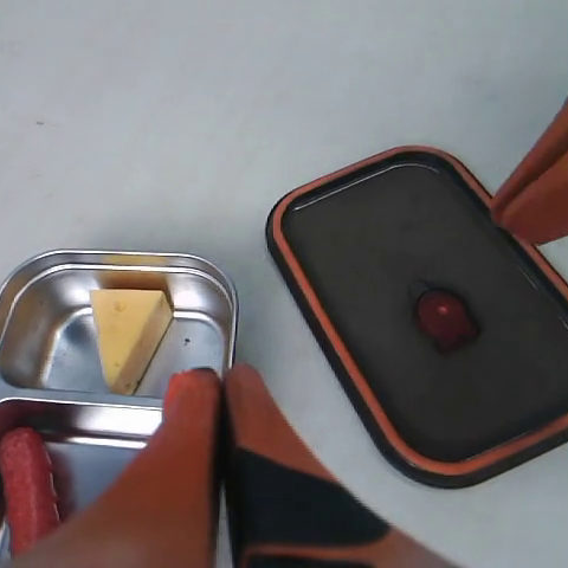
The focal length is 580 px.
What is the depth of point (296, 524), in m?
0.066
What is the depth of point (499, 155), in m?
0.430
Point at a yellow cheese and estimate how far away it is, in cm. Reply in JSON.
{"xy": [134, 318], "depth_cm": 37.0}
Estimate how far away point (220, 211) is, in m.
0.440
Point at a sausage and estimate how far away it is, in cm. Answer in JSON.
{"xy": [23, 458], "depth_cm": 33.7}
